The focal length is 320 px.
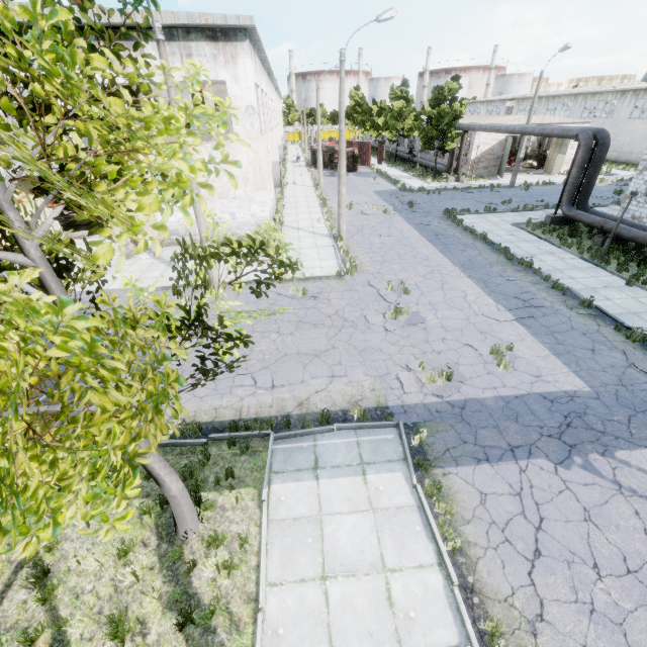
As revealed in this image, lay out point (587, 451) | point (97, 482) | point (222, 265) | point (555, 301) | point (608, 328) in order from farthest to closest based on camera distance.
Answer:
point (222, 265)
point (555, 301)
point (608, 328)
point (587, 451)
point (97, 482)

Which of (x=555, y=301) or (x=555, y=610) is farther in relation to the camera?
(x=555, y=301)

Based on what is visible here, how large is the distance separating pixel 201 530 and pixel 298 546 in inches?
73.2

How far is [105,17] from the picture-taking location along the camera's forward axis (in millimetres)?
13727

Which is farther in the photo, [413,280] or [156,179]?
[413,280]

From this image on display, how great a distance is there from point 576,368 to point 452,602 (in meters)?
7.60

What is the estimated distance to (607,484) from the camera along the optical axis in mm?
6547

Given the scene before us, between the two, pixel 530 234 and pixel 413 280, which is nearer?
pixel 413 280

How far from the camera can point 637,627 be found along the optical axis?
475cm

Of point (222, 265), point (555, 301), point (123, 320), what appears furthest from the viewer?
point (222, 265)

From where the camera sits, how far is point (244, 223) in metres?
19.4

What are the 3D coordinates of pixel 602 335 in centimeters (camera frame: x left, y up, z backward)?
(-930, -39, -1080)

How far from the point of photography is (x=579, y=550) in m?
5.59

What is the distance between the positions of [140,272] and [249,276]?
228 inches

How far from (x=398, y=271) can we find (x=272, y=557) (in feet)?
41.9

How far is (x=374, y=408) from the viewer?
841cm

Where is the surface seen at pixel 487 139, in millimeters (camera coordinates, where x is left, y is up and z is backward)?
(-17631, 19801, -34719)

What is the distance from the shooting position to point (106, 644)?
477 centimetres

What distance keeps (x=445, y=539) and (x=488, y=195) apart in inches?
1187

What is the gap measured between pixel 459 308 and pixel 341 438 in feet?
24.9

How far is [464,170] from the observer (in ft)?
122

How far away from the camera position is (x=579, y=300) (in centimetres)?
1227

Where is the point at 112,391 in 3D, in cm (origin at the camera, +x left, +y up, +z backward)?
(146, -47, -224)
